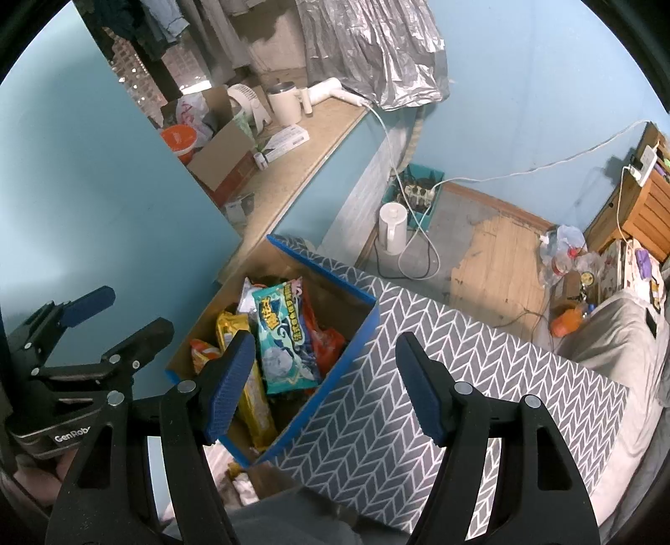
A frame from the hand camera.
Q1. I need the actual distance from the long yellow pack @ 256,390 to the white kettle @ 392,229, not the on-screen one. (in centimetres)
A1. 84.9 cm

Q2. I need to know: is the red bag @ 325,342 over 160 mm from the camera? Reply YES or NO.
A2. YES

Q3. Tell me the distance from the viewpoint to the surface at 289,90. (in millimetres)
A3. 601 mm

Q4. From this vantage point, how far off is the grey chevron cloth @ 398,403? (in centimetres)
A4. 35.6 cm

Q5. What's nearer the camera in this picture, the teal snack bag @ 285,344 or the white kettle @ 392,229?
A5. the teal snack bag

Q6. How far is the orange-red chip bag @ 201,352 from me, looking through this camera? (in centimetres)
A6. 36.7 cm

